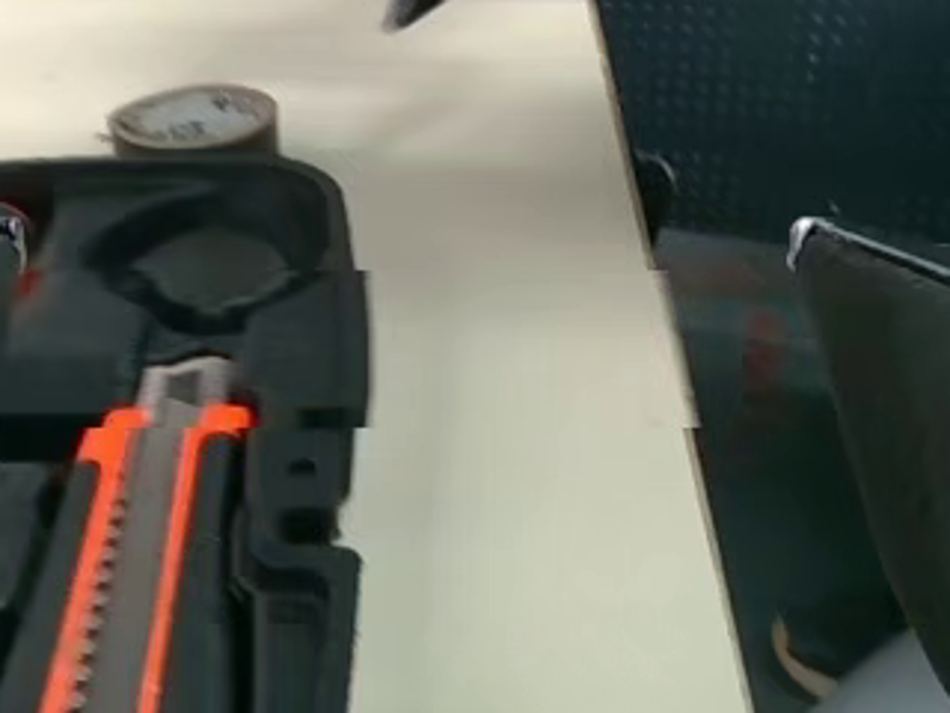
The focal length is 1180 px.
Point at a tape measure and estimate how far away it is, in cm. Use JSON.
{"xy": [212, 120], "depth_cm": 35.4}
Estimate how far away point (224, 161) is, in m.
0.294
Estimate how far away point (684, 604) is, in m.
0.200
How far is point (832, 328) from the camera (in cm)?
9.9
